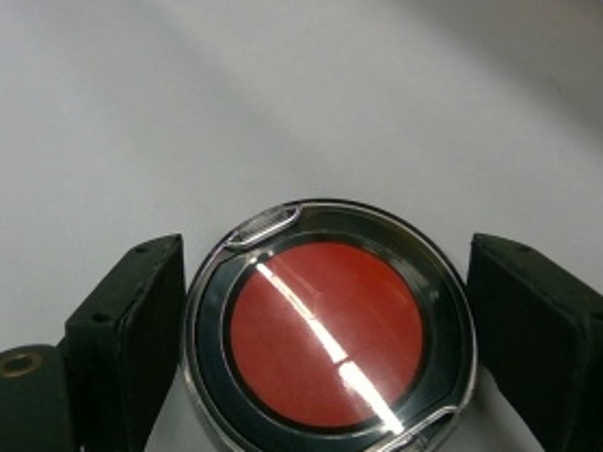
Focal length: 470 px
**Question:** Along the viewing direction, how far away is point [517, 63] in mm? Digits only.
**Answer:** 146

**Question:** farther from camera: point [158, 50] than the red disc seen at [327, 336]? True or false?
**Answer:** True

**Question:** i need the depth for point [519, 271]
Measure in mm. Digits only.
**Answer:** 75

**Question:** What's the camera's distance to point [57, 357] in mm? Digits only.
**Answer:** 60

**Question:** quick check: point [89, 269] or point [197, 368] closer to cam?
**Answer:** point [197, 368]

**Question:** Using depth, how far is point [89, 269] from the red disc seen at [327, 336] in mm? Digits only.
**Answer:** 62

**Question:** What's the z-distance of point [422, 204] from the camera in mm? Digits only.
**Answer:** 119

